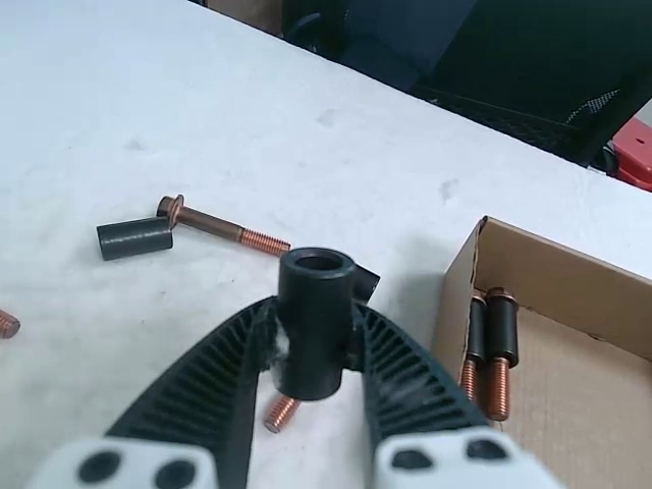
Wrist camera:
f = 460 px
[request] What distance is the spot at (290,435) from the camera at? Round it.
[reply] Roughly 20 cm.
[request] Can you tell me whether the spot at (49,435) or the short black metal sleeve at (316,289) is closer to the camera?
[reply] The short black metal sleeve at (316,289).
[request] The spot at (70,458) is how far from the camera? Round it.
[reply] Roughly 7 cm.
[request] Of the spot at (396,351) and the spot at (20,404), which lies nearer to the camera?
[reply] The spot at (396,351).
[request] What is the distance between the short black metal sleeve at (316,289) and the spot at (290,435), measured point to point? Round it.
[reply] Roughly 11 cm.
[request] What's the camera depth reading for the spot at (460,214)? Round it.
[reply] Roughly 33 cm.
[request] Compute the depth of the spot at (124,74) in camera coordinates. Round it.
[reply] Roughly 35 cm.
